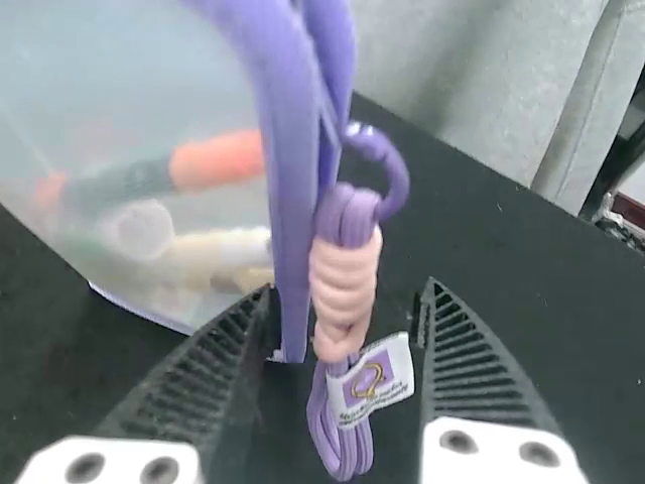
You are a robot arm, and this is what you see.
Of the two, the spot at (640, 340) and the spot at (419, 148), the farther is the spot at (419, 148).
The distance from the camera to the spot at (571, 80) is 46.8 cm.
The spot at (603, 134) appears at a camera distance of 51.4 cm.
Straight-line distance, the spot at (383, 281) to the spot at (419, 148): 14.7 cm.
The camera depth at the spot at (383, 281) is 28.8 cm.
